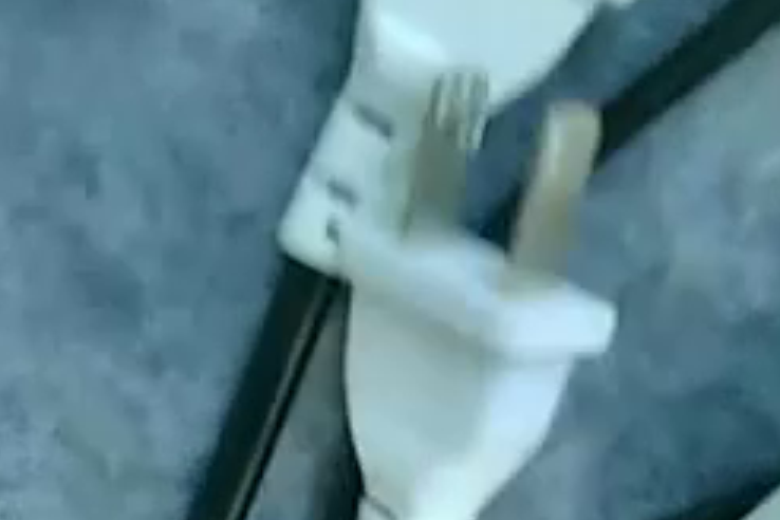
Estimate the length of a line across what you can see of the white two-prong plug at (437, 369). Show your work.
Real size ≈ 2.0 cm
Endpoints: (347, 369), (572, 369)
Apparent size = 572 - 347 = 225 px
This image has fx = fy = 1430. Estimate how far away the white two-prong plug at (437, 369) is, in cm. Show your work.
Distance = focal length * real size / apparent size = 1430 * 2.0 / 225 = 12.7 cm
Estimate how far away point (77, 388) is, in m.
0.139
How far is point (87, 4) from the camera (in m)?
0.129
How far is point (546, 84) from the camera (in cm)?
13.3
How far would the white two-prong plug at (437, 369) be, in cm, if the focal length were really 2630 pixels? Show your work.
Distance = focal length * real size / apparent size = 2630 * 2.0 / 225 = 23.4 cm
